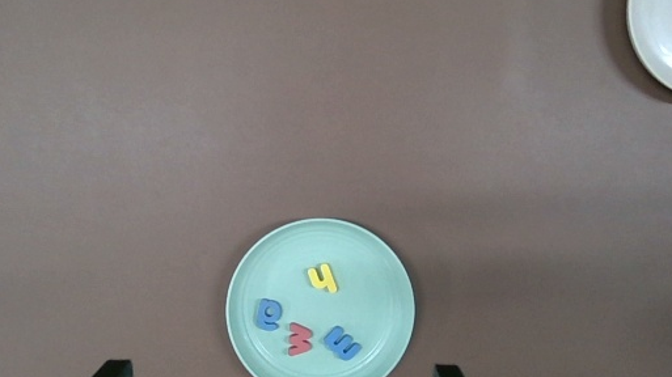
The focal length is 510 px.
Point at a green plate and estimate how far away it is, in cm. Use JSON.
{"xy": [356, 316], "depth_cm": 56.1}
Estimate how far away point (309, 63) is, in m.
0.549
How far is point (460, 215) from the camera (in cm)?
56.3
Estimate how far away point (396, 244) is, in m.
0.563
